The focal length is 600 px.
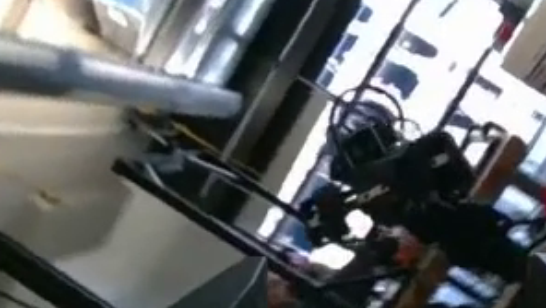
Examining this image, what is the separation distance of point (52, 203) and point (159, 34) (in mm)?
1603

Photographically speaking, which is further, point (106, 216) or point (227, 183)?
point (106, 216)

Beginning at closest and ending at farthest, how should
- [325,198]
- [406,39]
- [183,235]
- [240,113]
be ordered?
[325,198], [183,235], [406,39], [240,113]

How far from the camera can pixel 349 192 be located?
0.64 metres

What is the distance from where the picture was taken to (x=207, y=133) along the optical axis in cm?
501.3

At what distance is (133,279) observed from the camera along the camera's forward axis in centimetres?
434.3

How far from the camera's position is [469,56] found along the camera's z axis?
4615 millimetres

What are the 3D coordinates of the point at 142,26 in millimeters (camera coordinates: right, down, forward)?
(-842, -837, 4188)

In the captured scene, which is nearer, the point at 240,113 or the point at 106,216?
the point at 106,216

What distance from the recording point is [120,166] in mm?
2340

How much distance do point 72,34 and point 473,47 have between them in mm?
2858

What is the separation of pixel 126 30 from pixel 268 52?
4.332 feet

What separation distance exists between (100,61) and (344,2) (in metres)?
2.22

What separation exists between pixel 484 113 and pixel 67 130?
2982mm

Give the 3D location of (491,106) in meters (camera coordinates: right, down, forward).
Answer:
(1.711, -0.379, 4.566)

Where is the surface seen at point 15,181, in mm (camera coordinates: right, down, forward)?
(-1293, 147, 3248)

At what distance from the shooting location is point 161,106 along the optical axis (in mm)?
4100

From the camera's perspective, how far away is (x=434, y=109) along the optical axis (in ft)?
15.46

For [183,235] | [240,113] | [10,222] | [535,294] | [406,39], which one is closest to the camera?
[535,294]

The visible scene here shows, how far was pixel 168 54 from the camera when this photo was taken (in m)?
4.32

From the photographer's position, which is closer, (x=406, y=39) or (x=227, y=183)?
(x=227, y=183)

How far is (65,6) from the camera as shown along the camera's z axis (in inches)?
147.57

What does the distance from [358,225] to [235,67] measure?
15.206 ft
